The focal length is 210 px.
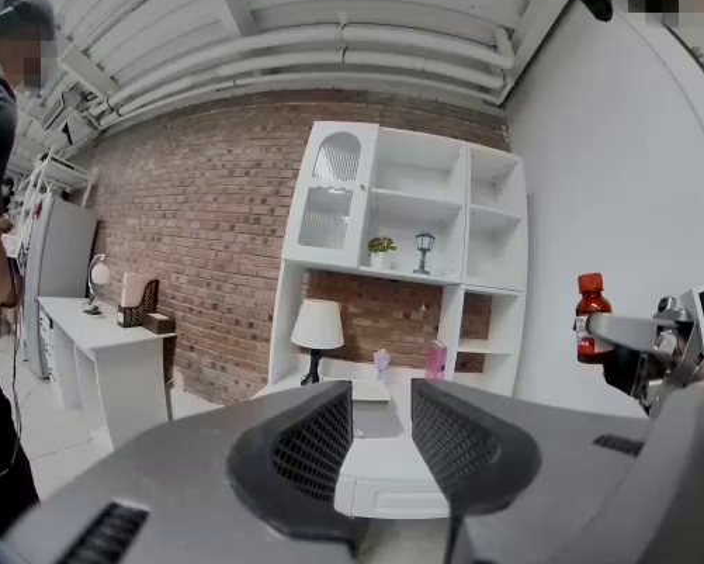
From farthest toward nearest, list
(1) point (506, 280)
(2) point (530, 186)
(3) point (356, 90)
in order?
(3) point (356, 90) > (2) point (530, 186) > (1) point (506, 280)

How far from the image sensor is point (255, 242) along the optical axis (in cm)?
116.0

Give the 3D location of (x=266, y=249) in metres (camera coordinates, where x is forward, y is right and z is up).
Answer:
(1.151, -0.480, 0.176)

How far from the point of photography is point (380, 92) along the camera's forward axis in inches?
45.45

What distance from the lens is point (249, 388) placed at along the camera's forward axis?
1.127 m

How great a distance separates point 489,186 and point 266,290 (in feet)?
4.514

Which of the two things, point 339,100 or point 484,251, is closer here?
point 484,251

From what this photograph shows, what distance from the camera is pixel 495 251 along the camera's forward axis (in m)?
0.932

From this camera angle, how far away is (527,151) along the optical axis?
0.880 m

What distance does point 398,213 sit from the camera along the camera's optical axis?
96.0 centimetres

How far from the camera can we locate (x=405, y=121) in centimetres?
112.4

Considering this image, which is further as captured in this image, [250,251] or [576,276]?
[250,251]

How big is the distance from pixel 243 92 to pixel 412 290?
1.950 meters

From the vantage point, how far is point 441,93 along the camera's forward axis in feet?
3.656

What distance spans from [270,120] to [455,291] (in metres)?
1.575

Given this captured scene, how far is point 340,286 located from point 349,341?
286mm

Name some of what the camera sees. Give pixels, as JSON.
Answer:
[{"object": "bottle", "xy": [590, 304]}]

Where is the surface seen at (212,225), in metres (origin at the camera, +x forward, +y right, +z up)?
(1.194, -0.871, 0.337)
